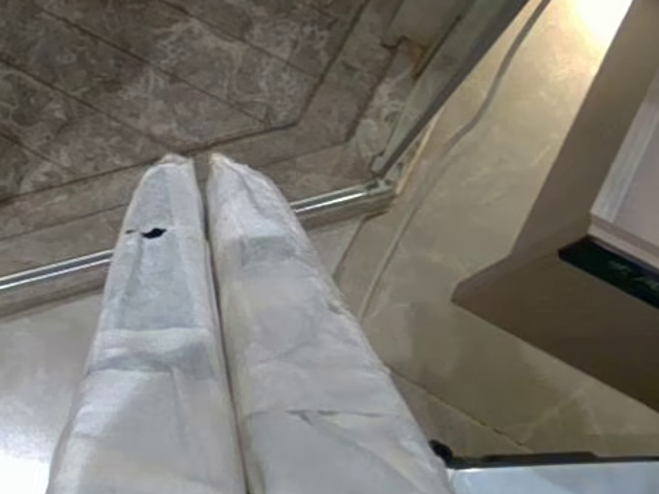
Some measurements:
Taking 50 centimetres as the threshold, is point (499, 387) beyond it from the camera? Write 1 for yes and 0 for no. 1
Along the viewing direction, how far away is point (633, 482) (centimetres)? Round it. It's roughly 77 centimetres from the lens.
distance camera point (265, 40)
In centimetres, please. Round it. Around 103 centimetres.
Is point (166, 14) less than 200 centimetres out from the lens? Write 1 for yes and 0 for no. 1
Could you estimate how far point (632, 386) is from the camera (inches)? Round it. Approximately 31 inches.
